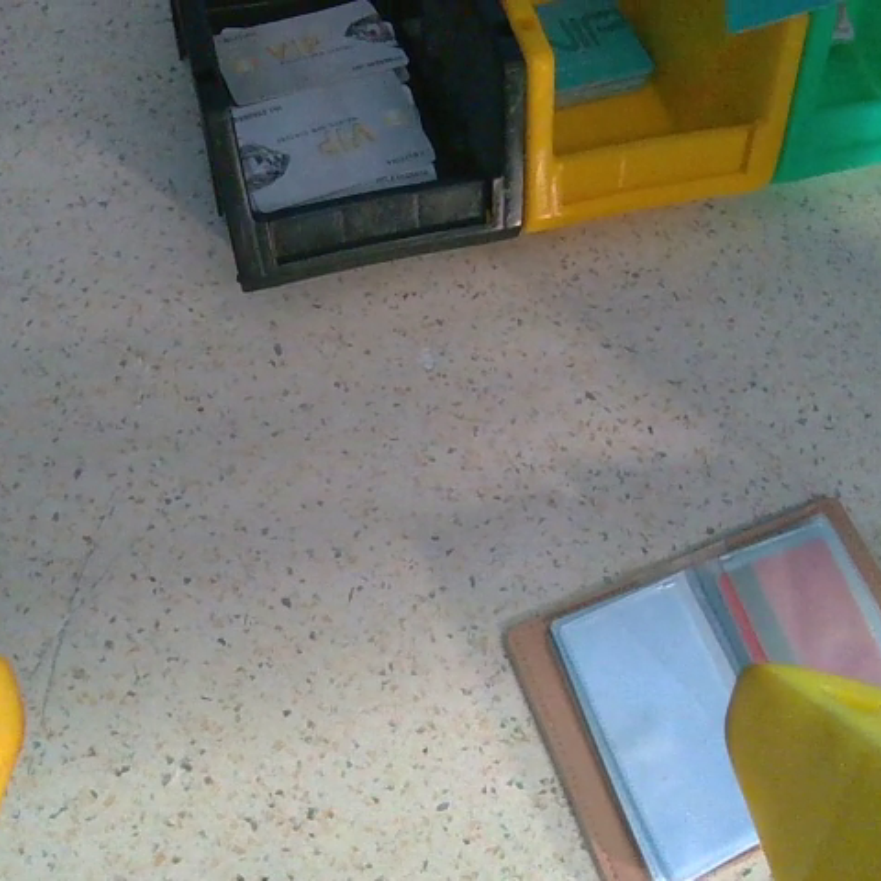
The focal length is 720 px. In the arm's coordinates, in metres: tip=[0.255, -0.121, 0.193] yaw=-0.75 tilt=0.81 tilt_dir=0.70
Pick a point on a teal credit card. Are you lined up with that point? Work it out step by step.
Teal credit card: at (604, 63)
Where the gripper would land, going straight down: (315, 689)
Gap right in the image: about 0.136 m
Gap up in the image: about 0.293 m
Image right, in the arm's axes = (cos(yaw), sin(yaw)) = (cos(-0.75), sin(-0.75)) = (0.732, -0.682)
Image up, in the arm's axes = (-sin(yaw), cos(yaw)) = (0.682, 0.732)
Move = gap right * image right + gap up * image up = 0.136 * (0.732, -0.682) + 0.293 * (0.682, 0.732) = (0.299, 0.122) m
Target = tip + move = (0.255, -0.121) + (0.299, 0.122) = (0.554, 0.001) m
Distance to move = sqrt(0.299^2 + 0.122^2) = 0.323 m
Lined up (within 0.02 m)? 0.323 >= 0.02, so no
